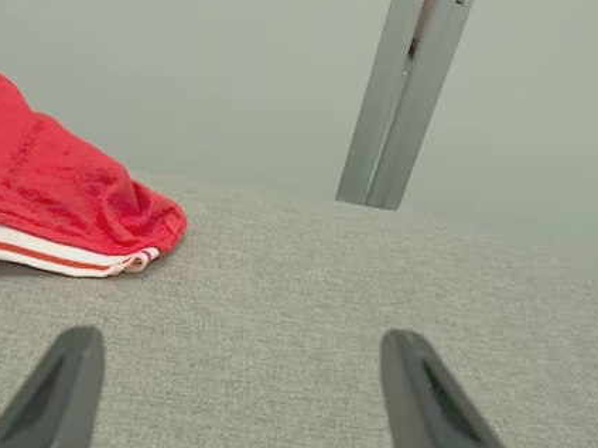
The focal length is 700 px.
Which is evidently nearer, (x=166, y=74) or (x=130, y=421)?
(x=130, y=421)

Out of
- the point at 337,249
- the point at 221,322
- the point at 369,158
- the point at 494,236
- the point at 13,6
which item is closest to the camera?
the point at 221,322

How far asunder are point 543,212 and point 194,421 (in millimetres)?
676

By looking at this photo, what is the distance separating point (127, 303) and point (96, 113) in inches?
19.21

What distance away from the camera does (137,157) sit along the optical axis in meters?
0.76

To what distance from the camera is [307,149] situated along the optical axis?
78.0cm

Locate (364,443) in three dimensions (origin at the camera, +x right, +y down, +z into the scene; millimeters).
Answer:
(24, 82, 256)

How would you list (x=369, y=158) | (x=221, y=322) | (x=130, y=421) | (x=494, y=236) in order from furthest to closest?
(x=369, y=158)
(x=494, y=236)
(x=221, y=322)
(x=130, y=421)

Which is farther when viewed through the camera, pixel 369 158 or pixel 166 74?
pixel 369 158

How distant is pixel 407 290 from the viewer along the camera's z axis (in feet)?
1.21

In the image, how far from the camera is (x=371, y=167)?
31.35 inches

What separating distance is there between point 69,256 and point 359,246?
0.563 feet

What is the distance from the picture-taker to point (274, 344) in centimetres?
29.8

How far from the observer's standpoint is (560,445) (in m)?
0.28

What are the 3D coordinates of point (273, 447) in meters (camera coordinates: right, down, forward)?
(-0.009, 0.081, 0.244)

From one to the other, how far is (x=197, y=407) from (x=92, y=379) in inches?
6.56

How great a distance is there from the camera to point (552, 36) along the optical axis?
0.75 m

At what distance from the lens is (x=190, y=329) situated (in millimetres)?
293

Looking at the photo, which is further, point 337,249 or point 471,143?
point 471,143

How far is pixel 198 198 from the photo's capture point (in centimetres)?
43.1

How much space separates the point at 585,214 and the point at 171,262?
637 mm

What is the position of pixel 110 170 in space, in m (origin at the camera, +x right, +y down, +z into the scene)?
(-0.092, -0.026, 0.333)

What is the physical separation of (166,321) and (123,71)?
1.607ft
